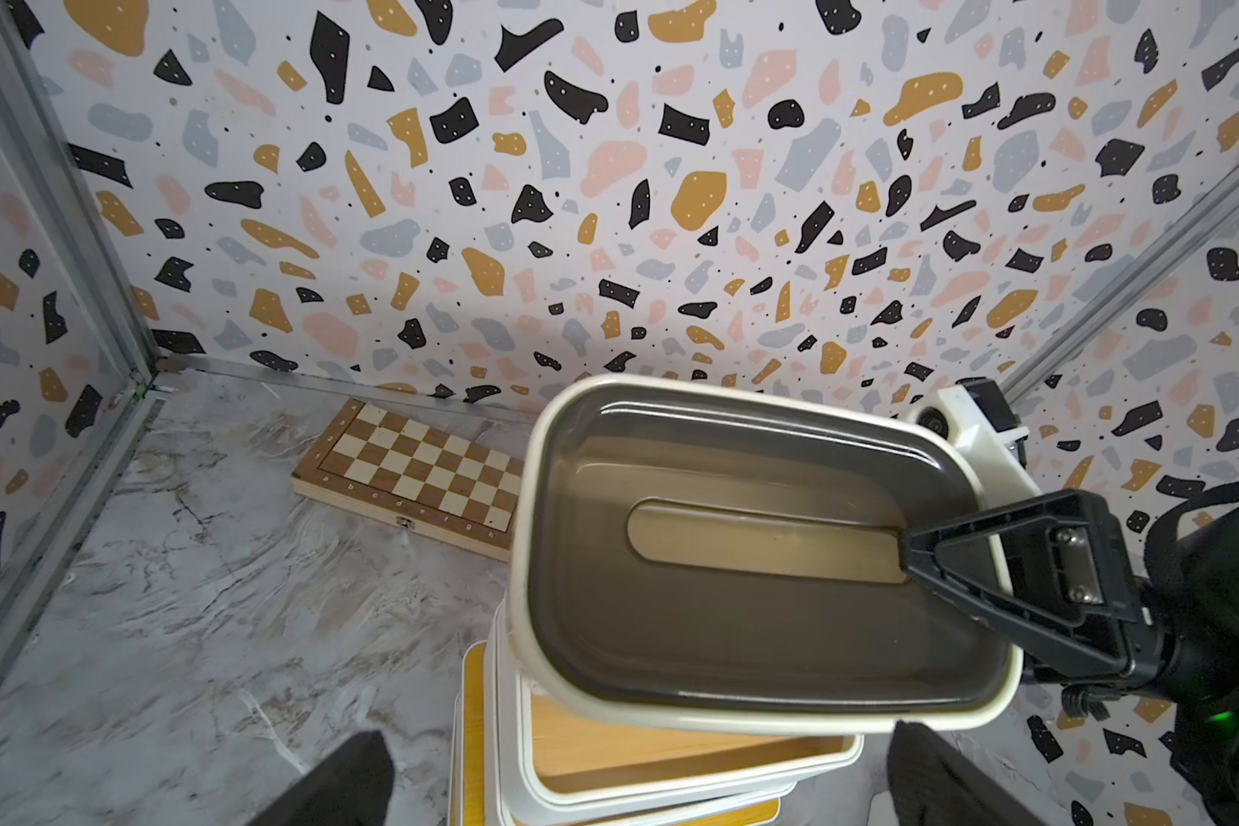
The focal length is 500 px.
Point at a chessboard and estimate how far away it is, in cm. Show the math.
Location: (384, 465)
Endpoints: (397, 526), (430, 427)
Size in the image = √((430 − 397)² + (526 − 427)²) = 104 px
Real size ≈ 12.2 cm
Depth = focal length × real size / size in the image = 500 × 12.2 / 104 = 58.7 cm
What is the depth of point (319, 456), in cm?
54.2
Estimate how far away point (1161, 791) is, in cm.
63.5
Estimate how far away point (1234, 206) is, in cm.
60.9
